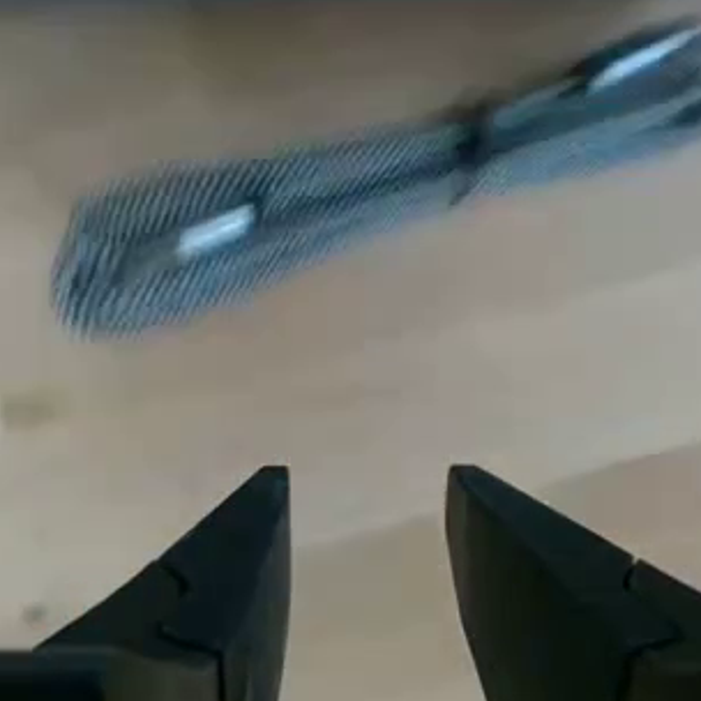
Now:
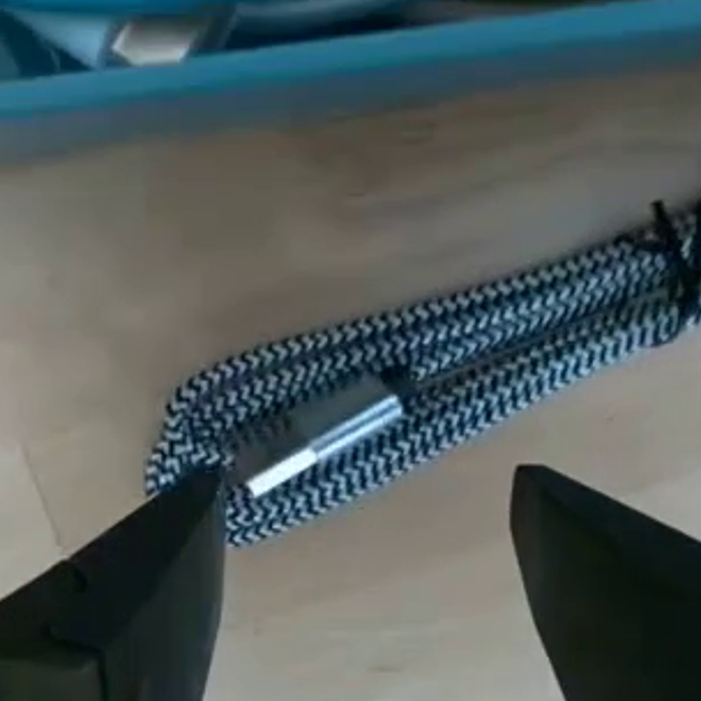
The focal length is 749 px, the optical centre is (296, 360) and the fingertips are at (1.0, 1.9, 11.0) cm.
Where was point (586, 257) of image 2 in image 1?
[400, 128]
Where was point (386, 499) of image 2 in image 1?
[237, 309]
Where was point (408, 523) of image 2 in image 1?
[257, 331]
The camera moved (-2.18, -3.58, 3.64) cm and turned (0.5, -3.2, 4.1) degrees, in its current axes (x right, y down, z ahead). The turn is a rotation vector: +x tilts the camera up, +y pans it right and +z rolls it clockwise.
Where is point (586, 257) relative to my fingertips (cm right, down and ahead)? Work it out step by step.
Same point in image 1: (400, 128)
Lens distortion: small
With the camera's turn undone = (400, 128) rotated by (-0.5, 3.2, -4.1) degrees = (426, 125)
Disparity in x = 426 - 586 = -160 px
Pixels from centre = 426 - 296 = 130 px
Depth = (focal length · move right - pixels from centre · move ahead) / disparity = (749 · (-2.18) - 130 · 3.64) / (-160) = (-1632.82 - 473.2) / (-160) = -2106.02 / (-160) = 13.2 cm
Right of the camera = (x - centre x) · depth / focal length = (586 - 296) · 13.2 / 749 = 5.1 cm
Down from the camera = (y - centre y) · depth / focal length = (257 - 360) · 13.2 / 749 = -1.8 cm
Offset = (right, down, depth) - fingertips = (5.1, -1.8, 13.2) - (1.0, 1.9, 11.0) = (4.1, -3.7, 2.2) cm
Would the fingertips close on that exact spot? no
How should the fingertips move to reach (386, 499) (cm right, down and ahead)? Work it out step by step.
Same point in image 1: (237, 309)
Lens distortion: small
With the camera's turn undone = (237, 309) rotated by (-0.5, 3.2, -4.1) degrees = (276, 319)
Disparity in y = 319 - 499 = -180 px
Pixels from centre = 319 - 360 = -41 px
Depth = (focal length · move down - pixels from centre · move ahead) / disparity = (749 · (-3.58) - (-41) · 3.64) / (-180) = (-2681.42 - (-149.24)) / (-180) = -2532.18 / (-180) = 14.1 cm
Right of the camera = (x - centre x) · depth / focal length = (386 - 296) · 14.1 / 749 = 1.7 cm
Down from the camera = (y - centre y) · depth / focal length = (499 - 360) · 14.1 / 749 = 2.6 cm
Offset = (right, down, depth) - fingertips = (1.7, 2.6, 14.1) - (1.0, 1.9, 11.0) = (0.7, 0.7, 3.1) cm
Would the fingertips close on that exact spot? no
